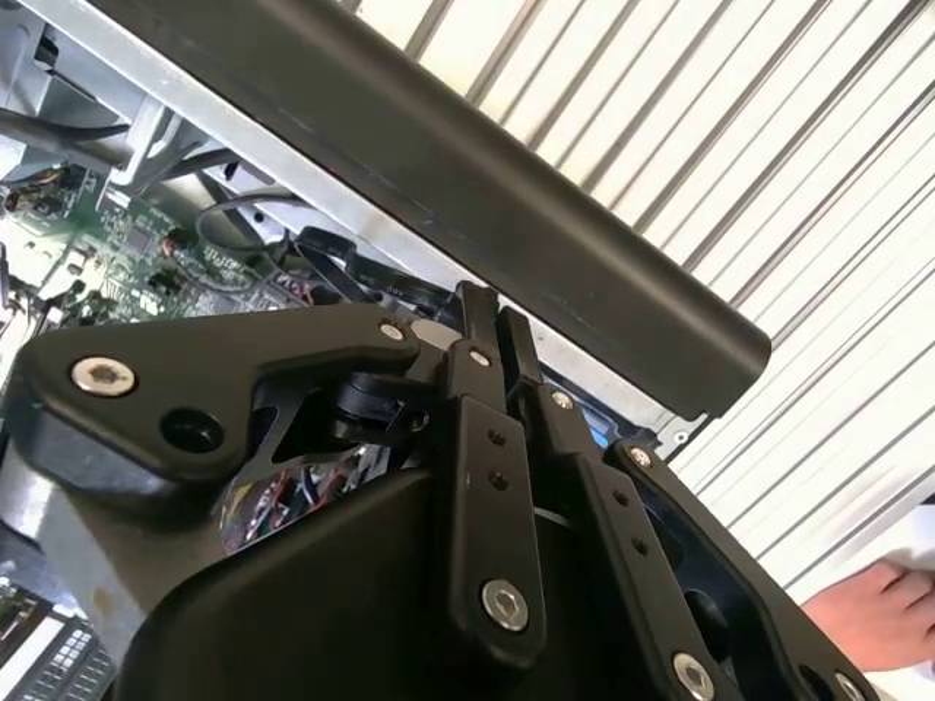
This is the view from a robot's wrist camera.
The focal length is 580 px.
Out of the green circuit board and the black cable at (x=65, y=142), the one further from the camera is the green circuit board.
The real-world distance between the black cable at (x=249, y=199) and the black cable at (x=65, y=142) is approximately 2.5 inches.
